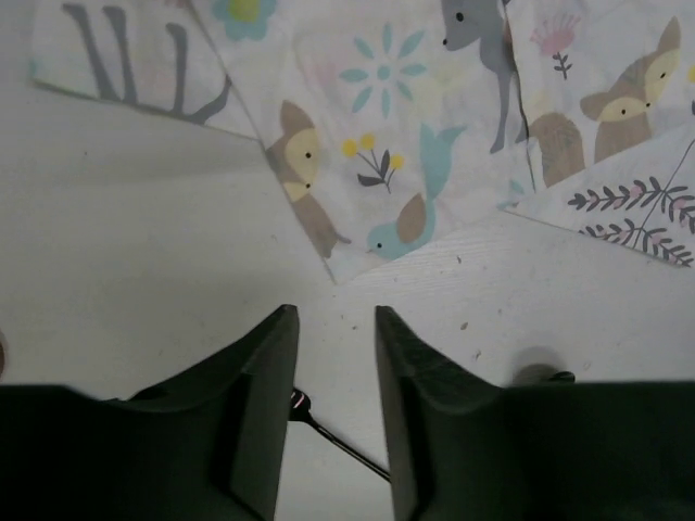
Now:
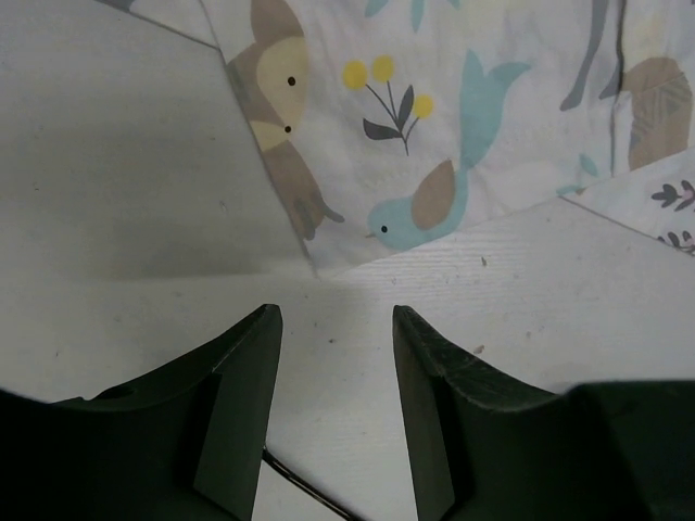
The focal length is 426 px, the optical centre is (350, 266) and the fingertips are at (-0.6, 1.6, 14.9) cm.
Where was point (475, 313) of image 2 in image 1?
[457, 298]
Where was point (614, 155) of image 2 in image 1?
[533, 179]
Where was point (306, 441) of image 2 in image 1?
[342, 409]
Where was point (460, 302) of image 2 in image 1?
[446, 291]
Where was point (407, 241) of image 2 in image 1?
[397, 252]
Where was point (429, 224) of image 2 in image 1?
[411, 238]
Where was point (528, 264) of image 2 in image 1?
[492, 258]
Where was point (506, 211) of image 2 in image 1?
[464, 224]
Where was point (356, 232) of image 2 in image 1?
[360, 249]
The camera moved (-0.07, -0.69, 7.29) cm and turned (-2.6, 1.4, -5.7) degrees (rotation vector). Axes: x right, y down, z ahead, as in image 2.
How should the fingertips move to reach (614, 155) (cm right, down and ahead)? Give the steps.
Match in image 1: (533, 179)
Lens distortion: small
Corrected for the turn = (533, 179) rotated by (2.6, -1.4, 5.7) degrees = (531, 178)
Disparity in x = 531 − 614 = -83 px
Pixels from centre = 531 − 350 = 181 px
Depth = (focal length × move right − pixels from centre × move ahead) / disparity = (426 × (-0.07) − 181 × 7.29) / (-83) = (-29.82 − 1319.49) / (-83) = -1349.31 / (-83) = 16.3 cm
Right of the camera = (x − centre x) × depth / focal length = (614 − 350) × 16.3 / 426 = 10.1 cm
Down from the camera = (y − centre y) × depth / focal length = (155 − 266) × 16.3 / 426 = -4.2 cm
From the fingertips = (right, down, depth) − fingertips = (10.1, -4.2, 16.3) − (-0.6, 1.6, 14.9) = (10.7, -5.8, 1.4) cm
Would closing now pinch that exact spot? no
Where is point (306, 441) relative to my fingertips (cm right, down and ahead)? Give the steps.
Match in image 1: (342, 409)
Lens distortion: small
Corrected for the turn = (342, 409) rotated by (2.6, -1.4, 5.7) degrees = (319, 386)
Disparity in y = 386 − 441 = -55 px
Pixels from centre = 386 − 266 = 120 px
Depth = (focal length × move down − pixels from centre × move ahead) / disparity = (426 × (-0.69) − 120 × 7.29) / (-55) = (-293.94 − 874.8) / (-55) = -1168.74 / (-55) = 21.2 cm
Right of the camera = (x − centre x) × depth / focal length = (306 − 350) × 21.2 / 426 = -2.2 cm
Down from the camera = (y − centre y) × depth / focal length = (441 − 266) × 21.2 / 426 = 8.7 cm
From the fingertips = (right, down, depth) − fingertips = (-2.2, 8.7, 21.2) − (-0.6, 1.6, 14.9) = (-1.6, 7.1, 6.3) cm
Would closing now pinch that exact spot? no
